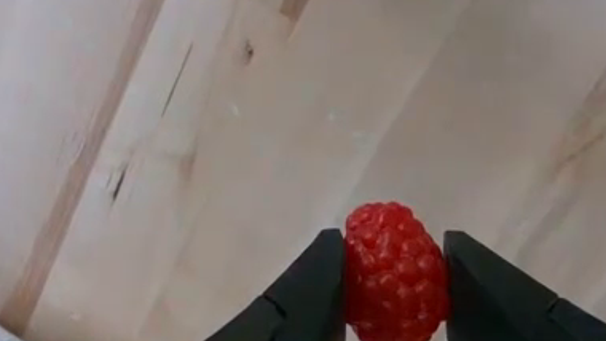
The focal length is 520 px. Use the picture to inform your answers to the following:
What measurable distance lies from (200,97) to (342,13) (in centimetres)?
5.7

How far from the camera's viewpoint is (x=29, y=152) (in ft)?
0.668

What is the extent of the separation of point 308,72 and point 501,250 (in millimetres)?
87

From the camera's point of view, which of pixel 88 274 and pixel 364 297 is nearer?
pixel 364 297

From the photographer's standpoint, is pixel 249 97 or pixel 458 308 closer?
pixel 458 308

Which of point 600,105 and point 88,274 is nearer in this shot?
point 600,105

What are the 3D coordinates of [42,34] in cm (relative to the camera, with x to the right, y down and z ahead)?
(-9.1, -4.8, 19.1)

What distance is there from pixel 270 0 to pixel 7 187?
127 millimetres

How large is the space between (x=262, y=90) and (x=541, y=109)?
90mm

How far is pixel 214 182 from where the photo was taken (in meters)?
0.187

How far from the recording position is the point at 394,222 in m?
0.101

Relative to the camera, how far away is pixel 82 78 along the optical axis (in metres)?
0.191

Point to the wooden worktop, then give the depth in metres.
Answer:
(161, 101), 0.185 metres

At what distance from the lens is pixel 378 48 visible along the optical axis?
0.162 m

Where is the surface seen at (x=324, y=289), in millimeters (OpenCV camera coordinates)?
(3, 18, 77)

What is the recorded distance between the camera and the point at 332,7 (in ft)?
0.535

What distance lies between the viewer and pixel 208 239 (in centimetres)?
19.2

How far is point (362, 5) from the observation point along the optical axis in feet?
0.527
